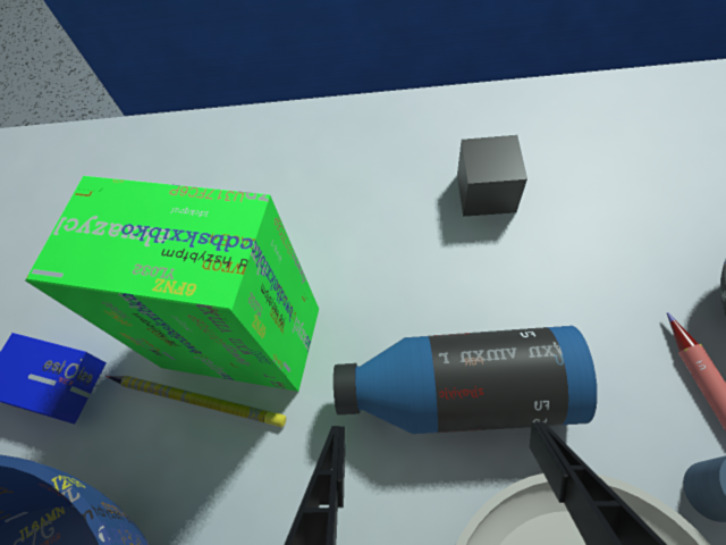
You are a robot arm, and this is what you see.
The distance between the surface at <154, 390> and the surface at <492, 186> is 10.7 in.
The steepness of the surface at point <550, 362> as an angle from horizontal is 1°.
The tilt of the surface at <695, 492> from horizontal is 90°.
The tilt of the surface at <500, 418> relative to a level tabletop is 65°.
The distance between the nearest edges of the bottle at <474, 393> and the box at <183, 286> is 1.0 in.
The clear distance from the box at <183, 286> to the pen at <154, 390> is 0.4 in.
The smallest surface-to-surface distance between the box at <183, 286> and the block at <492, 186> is 5.2 in.
